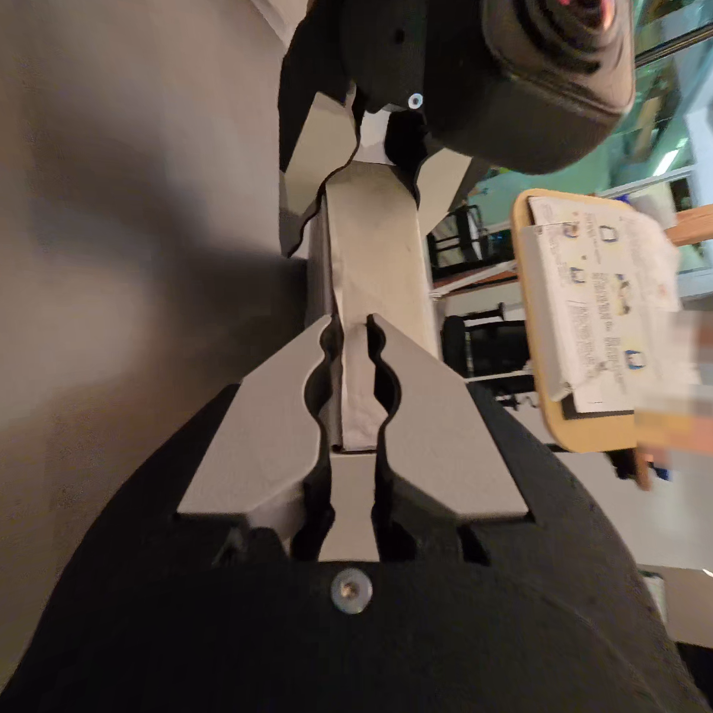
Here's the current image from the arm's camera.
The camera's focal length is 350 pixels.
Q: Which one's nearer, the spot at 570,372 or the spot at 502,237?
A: Looks like the spot at 570,372.
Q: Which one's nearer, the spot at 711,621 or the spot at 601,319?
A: Looks like the spot at 601,319.
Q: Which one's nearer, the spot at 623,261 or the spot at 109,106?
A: Looks like the spot at 109,106.
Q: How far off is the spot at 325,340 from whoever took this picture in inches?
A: I'd estimate 4.6 inches.
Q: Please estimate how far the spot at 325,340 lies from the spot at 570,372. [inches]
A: That's roughly 15.1 inches.
